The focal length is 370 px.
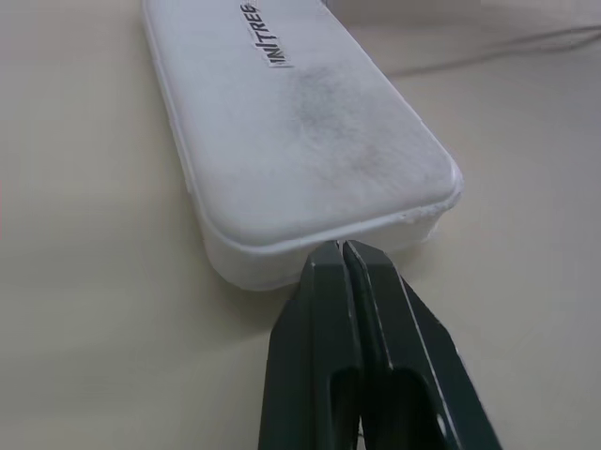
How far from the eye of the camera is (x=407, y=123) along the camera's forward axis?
12.5 cm

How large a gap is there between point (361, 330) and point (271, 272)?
0.044 m

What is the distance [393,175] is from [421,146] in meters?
0.017

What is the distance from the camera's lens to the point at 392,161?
0.372ft

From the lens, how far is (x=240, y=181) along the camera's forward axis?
104mm

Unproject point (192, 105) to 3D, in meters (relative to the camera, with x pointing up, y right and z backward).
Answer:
(0.041, -0.036, -0.123)

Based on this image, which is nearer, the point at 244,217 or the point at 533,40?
the point at 244,217

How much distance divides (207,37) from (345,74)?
0.058m

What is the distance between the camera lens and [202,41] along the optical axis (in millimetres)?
146

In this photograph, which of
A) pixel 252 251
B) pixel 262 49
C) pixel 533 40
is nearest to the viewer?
pixel 252 251

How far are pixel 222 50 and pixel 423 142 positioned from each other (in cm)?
8.5

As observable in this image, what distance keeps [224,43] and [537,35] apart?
0.221 metres

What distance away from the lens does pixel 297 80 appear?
0.135 metres

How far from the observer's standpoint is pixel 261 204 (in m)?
0.099

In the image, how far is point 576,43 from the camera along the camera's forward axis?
246mm

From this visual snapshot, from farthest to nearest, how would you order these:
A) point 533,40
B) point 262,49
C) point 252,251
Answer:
1. point 533,40
2. point 262,49
3. point 252,251

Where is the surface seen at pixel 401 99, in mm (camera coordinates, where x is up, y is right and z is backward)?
(46, 36, -133)

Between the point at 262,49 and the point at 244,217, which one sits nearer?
the point at 244,217

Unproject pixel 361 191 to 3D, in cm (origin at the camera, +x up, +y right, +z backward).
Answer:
(1.0, 1.7, -10.5)

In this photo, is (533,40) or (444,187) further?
(533,40)

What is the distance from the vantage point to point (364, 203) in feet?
0.337

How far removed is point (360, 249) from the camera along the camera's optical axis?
82 millimetres
